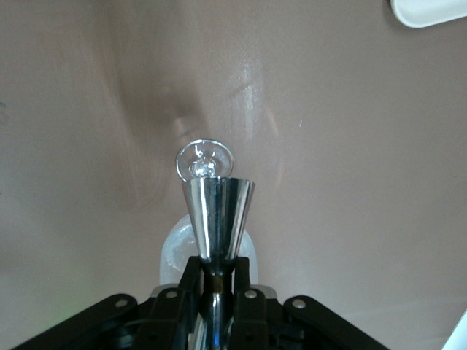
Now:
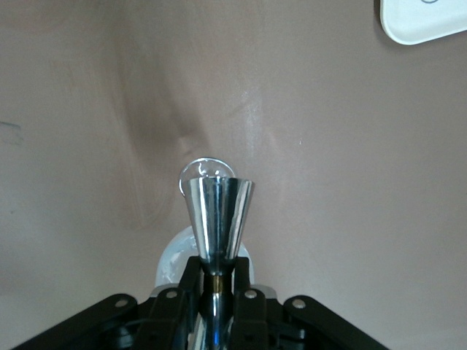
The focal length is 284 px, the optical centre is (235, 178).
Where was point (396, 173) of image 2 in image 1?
[391, 156]
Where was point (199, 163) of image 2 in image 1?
[196, 145]
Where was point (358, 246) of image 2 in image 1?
[349, 225]
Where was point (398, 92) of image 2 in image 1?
[400, 76]
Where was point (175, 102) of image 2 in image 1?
[173, 81]
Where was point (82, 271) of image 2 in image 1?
[76, 251]
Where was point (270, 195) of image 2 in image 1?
[267, 177]
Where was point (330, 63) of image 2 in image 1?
[334, 44]
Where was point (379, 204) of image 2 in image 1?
[372, 186]
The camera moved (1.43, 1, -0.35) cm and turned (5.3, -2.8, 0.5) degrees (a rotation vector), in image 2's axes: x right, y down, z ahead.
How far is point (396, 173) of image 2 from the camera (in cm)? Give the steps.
Match in image 1: (391, 156)
Lens distortion: small
With the camera's turn undone = (391, 156) rotated by (-5.3, 2.8, -0.5) degrees = (409, 181)
Disparity in x = 409 - 396 = 13 px
Pixels from centre = 409 - 235 = 174 px
Depth = (focal length * move right - pixels from centre * move ahead) / disparity = (284 * 1.43 - 174 * (-0.35)) / 13 = (406.12 - (-60.9)) / 13 = 467.02 / 13 = 35.9 cm
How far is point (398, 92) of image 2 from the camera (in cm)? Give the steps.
Match in image 1: (400, 76)
Lens distortion: small
With the camera's turn undone = (400, 76) rotated by (-5.3, 2.8, -0.5) degrees = (413, 101)
Disparity in x = 413 - 398 = 15 px
Pixels from centre = 413 - 235 = 178 px
Depth = (focal length * move right - pixels from centre * move ahead) / disparity = (284 * 1.43 - 178 * (-0.35)) / 15 = (406.12 - (-62.3)) / 15 = 468.42 / 15 = 31.2 cm
